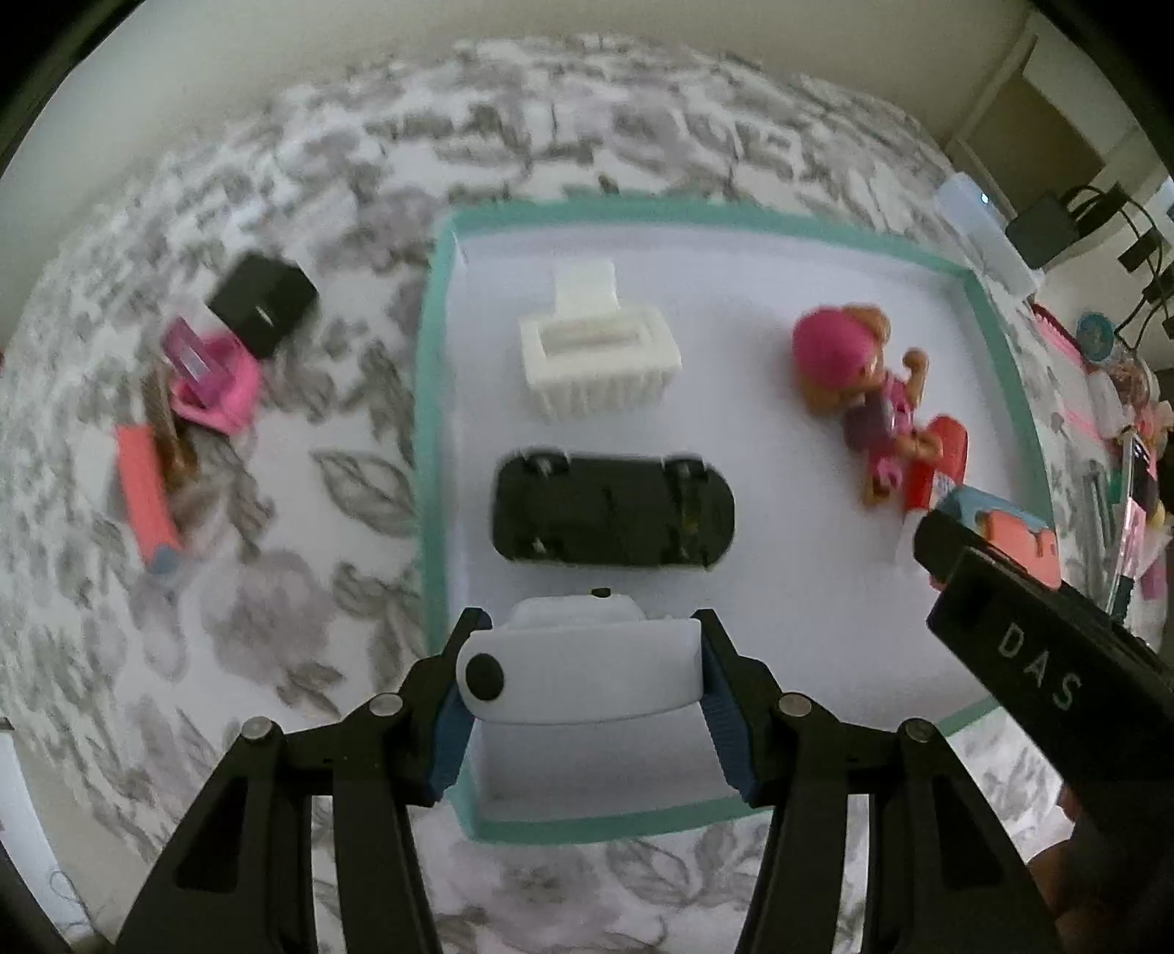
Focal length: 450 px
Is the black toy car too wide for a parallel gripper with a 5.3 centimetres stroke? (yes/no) no
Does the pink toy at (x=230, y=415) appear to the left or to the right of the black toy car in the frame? left
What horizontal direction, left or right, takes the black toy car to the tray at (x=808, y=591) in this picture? right
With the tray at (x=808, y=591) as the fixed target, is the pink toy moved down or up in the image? down
